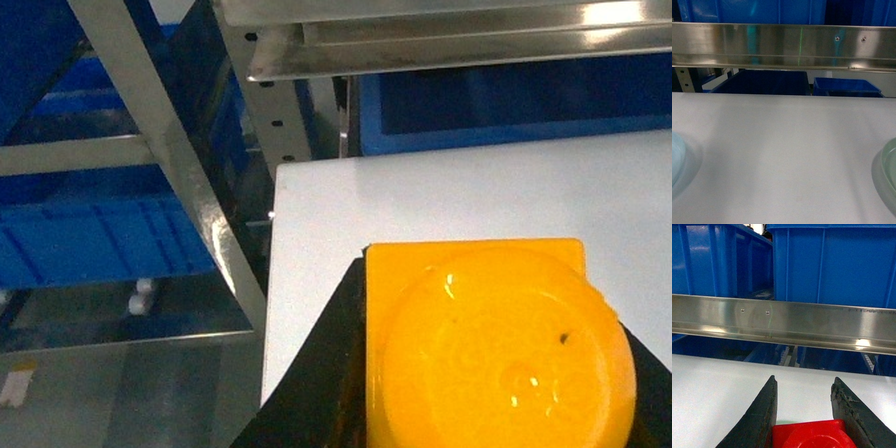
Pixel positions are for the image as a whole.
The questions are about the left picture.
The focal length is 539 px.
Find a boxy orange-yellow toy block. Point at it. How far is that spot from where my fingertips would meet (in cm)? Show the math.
Where the fingertips would meet: pixel (452, 279), depth ~ 10.0 cm
Boxy orange-yellow toy block: pixel (499, 359), depth ~ 6.3 cm
Forward = object depth - fingertip depth = 6.3 - 10.0 = -3.7 cm
Right of the fingertips ~ 0.2 cm
Down from the fingertips ~ 0.1 cm
Straight-line distance = sqrt(forward**2 + right**2 + down**2) = sqrt((-3.7)**2 + 0.2**2 + 0.1**2) = 3.7 cm
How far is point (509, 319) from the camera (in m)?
0.064
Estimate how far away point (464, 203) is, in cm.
32.0
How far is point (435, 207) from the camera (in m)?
0.319
